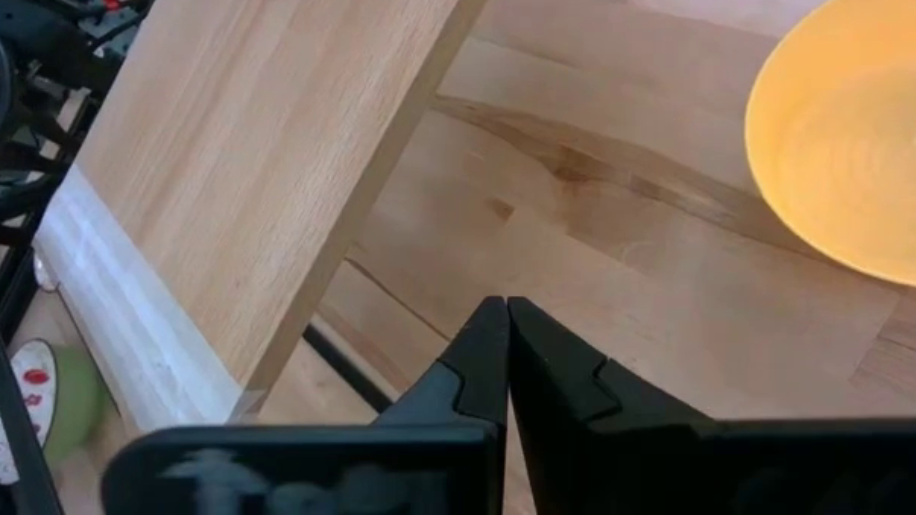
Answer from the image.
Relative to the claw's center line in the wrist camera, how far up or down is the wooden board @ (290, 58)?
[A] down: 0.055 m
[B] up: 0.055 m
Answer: [B]
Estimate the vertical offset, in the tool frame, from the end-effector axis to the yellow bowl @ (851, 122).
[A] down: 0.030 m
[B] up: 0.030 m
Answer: [B]
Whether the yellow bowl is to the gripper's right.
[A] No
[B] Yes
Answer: [B]
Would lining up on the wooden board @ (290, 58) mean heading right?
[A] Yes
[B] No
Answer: [B]
